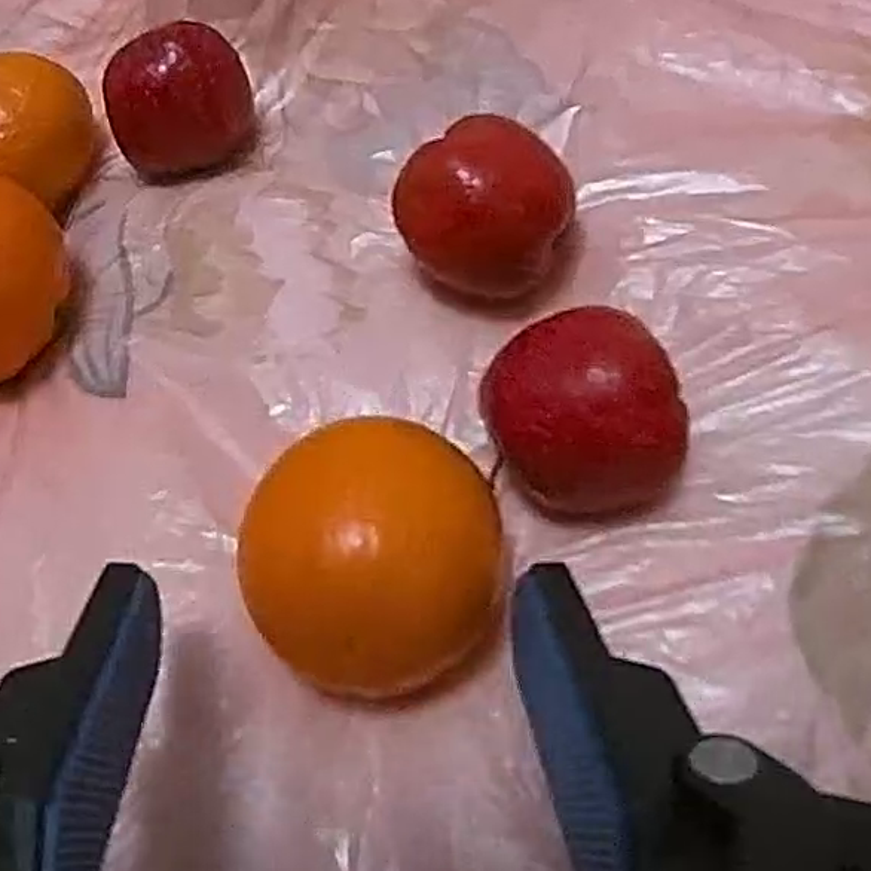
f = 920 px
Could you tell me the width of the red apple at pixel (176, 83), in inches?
1.3 inches
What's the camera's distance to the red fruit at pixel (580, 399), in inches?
5.1 inches
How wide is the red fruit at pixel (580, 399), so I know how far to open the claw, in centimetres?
2.9 centimetres
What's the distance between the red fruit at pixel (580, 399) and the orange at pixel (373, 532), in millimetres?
37 millimetres
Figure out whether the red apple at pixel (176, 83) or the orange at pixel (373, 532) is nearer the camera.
the orange
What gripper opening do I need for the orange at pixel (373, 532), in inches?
1.5 inches
